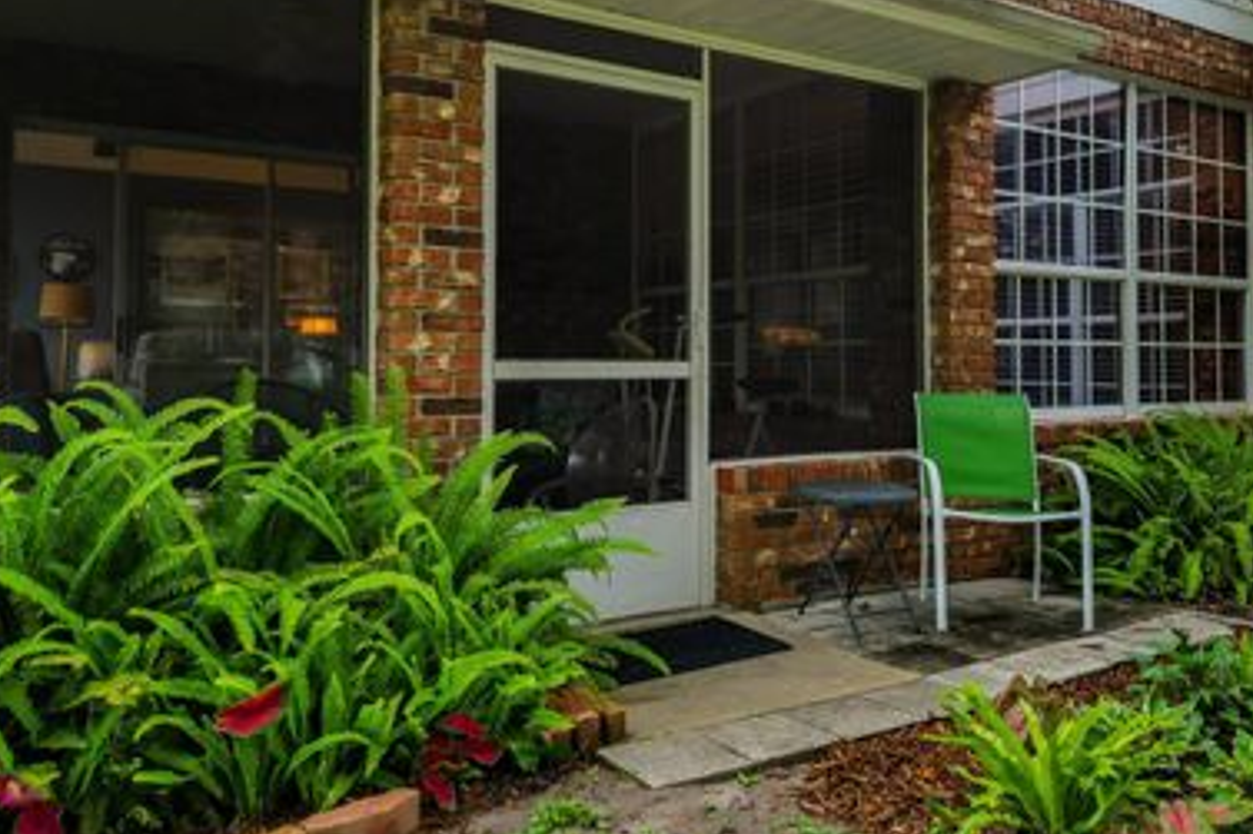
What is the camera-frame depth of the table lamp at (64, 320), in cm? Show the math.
Opposite edges: (68, 280), (60, 391)
Actual size across the view ≈ 33.4 cm
Apparent size = √((68 - 60)² + (391 - 280)²) = 111 px
Focal length ≈ 1060 px
Distance from the camera = focal length × actual size / apparent size = 1060 × 33.4 / 111 = 319.0 cm
